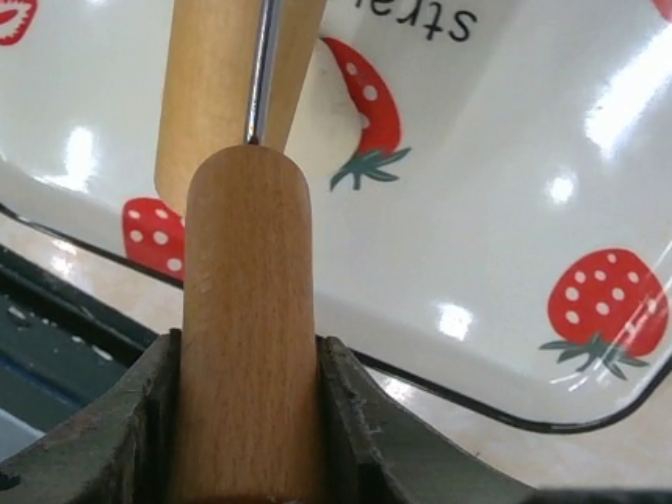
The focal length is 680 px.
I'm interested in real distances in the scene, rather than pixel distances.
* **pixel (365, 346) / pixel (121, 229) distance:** 139 millimeters.
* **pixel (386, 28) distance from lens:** 253 millimeters.
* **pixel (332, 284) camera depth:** 327 millimeters.
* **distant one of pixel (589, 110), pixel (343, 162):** Pixel (343, 162).
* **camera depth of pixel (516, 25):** 241 millimeters.
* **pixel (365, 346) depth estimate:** 340 millimeters.
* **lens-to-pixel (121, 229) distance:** 343 millimeters.
